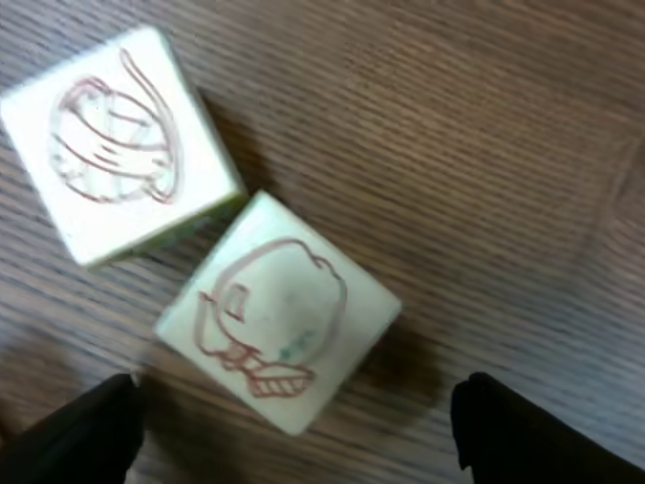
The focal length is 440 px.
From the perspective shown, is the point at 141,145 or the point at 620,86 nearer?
the point at 141,145

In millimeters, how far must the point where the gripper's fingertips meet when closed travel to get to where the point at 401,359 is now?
27

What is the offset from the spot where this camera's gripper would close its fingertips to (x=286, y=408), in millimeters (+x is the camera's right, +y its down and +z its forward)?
(-1, -6, -22)

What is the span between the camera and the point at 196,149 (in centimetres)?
6.9

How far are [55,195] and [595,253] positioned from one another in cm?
11.7

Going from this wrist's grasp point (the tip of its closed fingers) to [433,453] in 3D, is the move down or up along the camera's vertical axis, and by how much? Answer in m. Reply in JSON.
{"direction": "down", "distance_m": 0.018}

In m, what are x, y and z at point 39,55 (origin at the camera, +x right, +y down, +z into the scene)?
(-0.064, -0.042, 0.094)

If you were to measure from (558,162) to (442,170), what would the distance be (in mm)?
28

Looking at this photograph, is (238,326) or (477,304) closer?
(238,326)

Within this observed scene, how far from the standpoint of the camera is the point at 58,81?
0.067 meters

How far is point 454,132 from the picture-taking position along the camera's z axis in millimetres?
104

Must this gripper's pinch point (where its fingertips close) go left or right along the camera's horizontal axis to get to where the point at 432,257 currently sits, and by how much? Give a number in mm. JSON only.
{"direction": "right", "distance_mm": 31}

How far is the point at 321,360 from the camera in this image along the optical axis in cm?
7.3

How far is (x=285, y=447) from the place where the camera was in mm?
103

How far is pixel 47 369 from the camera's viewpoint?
97 millimetres

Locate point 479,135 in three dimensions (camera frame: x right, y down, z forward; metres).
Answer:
(0.037, -0.025, 0.104)

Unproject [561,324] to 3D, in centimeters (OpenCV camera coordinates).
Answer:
(5.8, 2.0, 10.8)

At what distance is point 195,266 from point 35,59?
0.059 m

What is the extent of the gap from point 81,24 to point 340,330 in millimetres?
88

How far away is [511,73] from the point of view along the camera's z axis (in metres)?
0.104

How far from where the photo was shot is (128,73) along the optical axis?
6.8 cm

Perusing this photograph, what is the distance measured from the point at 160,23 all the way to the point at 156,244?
5.2cm

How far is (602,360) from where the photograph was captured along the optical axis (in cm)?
11.0

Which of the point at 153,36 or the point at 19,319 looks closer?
the point at 153,36

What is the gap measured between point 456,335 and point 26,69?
0.117 meters
